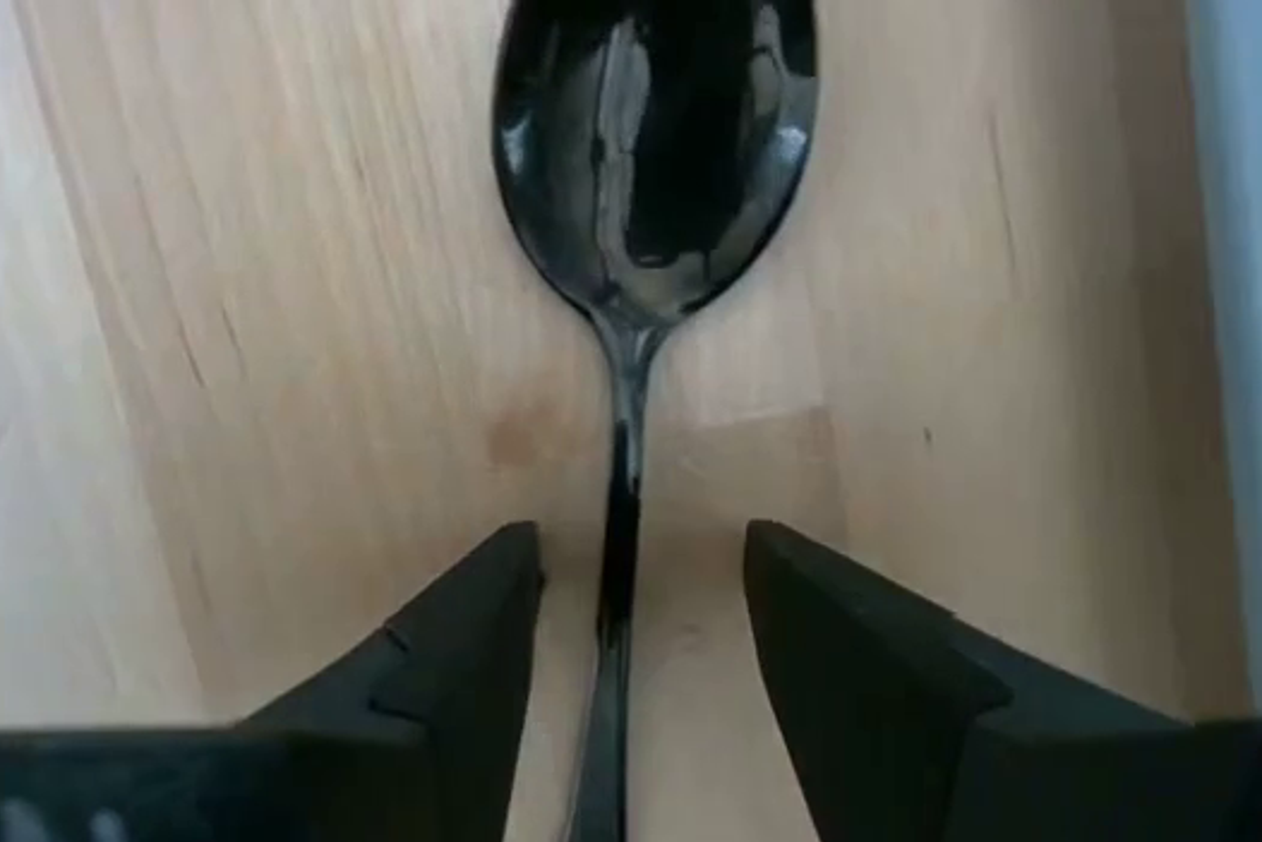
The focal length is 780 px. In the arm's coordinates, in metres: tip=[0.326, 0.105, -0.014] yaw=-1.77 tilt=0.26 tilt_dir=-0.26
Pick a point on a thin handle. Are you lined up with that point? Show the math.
Thin handle: at (617, 552)
Going straight down, the gripper lands at: (656, 566)
Gap right in the image ≈ -0.006 m
Gap up in the image ≈ 0.003 m
Image right, in the arm's axes = (cos(yaw), sin(yaw)) = (cos(-1.77), sin(-1.77)) = (-0.198, -0.980)
Image up, in the arm's axes = (-sin(yaw), cos(yaw)) = (0.980, -0.198)
Move = gap right * image right + gap up * image up = -0.006 * (-0.198, -0.980) + 0.003 * (0.980, -0.198) = (0.004, 0.005) m
Goal = tip + move = (0.326, 0.105) + (0.004, 0.005) = (0.330, 0.110) m
Distance to move = sqrt(0.004^2 + 0.005^2) = 0.006 m
Lined up (within 0.02 m)? 0.006 < 0.02, so yes
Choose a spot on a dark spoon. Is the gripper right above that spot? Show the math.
Dark spoon: at (648, 145)
Going straight down, the gripper lands at: (656, 566)
Gap right in the image ≈ -0.004 m
Gap up in the image ≈ 0.054 m
Image right, in the arm's axes = (cos(yaw), sin(yaw)) = (cos(-1.77), sin(-1.77)) = (-0.198, -0.980)
Image up, in the arm's axes = (-sin(yaw), cos(yaw)) = (0.980, -0.198)
Move = gap right * image right + gap up * image up = -0.004 * (-0.198, -0.980) + 0.054 * (0.980, -0.198) = (0.054, -0.007) m
Goal = tip + move = (0.326, 0.105) + (0.054, -0.007) = (0.380, 0.098) m
Distance to move = sqrt(0.054^2 + (-0.007)^2) = 0.054 m
Lined up (within 0.02 m)? 0.054 >= 0.02, so no
